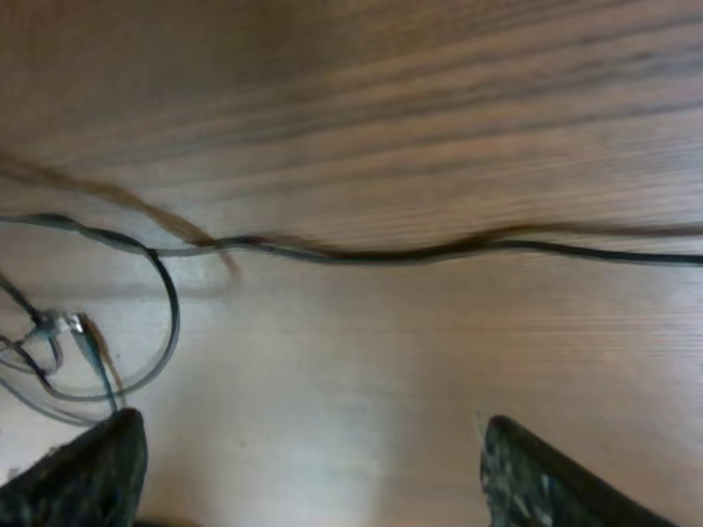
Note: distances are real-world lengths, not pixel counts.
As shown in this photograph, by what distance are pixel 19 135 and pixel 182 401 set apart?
17.1 centimetres

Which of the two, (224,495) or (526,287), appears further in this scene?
(224,495)

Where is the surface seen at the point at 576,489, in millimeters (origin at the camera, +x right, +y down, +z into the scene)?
(30, 31, 66)

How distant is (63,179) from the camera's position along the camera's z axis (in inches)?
7.97

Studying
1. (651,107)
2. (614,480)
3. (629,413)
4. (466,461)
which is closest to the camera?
(651,107)

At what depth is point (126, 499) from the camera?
0.083 meters

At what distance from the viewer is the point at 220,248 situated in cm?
20.0

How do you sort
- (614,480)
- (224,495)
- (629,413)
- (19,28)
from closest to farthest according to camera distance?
(19,28)
(629,413)
(614,480)
(224,495)

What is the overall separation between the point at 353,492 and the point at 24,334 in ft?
0.770

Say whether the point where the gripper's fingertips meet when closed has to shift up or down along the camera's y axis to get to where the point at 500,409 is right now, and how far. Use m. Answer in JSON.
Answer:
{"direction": "down", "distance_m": 0.028}

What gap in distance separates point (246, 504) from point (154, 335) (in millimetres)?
167

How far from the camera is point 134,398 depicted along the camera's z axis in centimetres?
30.1

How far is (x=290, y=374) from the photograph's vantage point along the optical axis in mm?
237

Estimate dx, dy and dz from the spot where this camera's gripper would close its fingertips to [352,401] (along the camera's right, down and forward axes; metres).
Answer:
(0.007, 0.034, 0.141)

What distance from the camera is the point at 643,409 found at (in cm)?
18.8

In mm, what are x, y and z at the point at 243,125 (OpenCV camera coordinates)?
(-38, -48, 163)

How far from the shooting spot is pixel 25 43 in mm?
167

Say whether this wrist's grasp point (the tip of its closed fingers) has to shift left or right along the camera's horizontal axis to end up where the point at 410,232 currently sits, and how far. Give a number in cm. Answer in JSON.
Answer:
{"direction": "right", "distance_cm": 2.8}

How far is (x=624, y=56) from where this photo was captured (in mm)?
123

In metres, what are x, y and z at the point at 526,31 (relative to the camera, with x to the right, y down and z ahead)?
(0.045, -0.060, 0.125)

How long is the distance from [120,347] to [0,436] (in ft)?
0.898

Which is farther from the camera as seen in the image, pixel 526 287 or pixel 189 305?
pixel 189 305

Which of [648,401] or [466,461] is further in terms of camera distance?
[466,461]

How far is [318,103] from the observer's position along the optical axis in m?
0.151

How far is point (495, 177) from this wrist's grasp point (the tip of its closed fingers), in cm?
9.7

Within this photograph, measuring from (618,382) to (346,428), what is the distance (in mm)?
130

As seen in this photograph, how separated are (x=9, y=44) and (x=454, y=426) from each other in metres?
0.245
